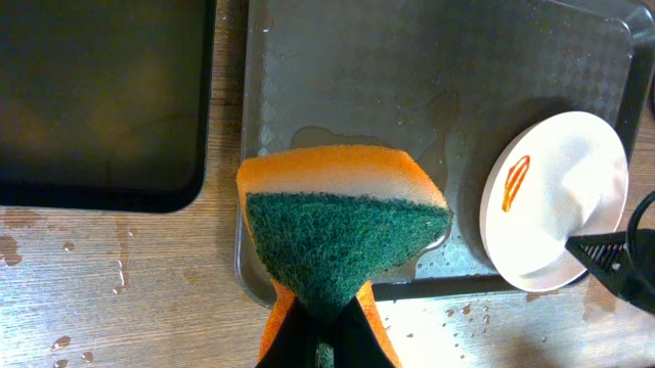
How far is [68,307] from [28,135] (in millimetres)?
123

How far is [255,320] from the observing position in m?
0.284

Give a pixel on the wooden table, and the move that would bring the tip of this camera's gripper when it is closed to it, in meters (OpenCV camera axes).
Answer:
(491, 317), offset (0.183, 0.114, 0.274)

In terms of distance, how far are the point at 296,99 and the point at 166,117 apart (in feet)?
0.309

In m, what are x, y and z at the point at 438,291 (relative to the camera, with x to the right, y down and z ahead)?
(0.111, 0.109, 0.336)

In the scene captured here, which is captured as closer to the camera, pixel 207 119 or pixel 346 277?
pixel 346 277

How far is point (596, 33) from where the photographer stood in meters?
0.335

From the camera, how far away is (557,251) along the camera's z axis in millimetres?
376

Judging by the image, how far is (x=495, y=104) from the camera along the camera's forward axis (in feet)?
1.031

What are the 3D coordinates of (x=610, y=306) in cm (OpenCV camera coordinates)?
(36.9, 15.9, 43.1)

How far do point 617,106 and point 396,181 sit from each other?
0.433 m

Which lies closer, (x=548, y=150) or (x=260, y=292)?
(x=260, y=292)

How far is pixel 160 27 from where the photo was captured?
0.723 ft

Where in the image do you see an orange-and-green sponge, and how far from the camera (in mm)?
(343,230), 67 mm

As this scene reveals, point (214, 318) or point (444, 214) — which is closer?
point (444, 214)

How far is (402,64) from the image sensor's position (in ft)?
0.913

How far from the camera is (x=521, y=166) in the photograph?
0.332 m

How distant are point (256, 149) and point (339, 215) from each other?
201 mm

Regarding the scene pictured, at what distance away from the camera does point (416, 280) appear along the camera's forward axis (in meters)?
0.327
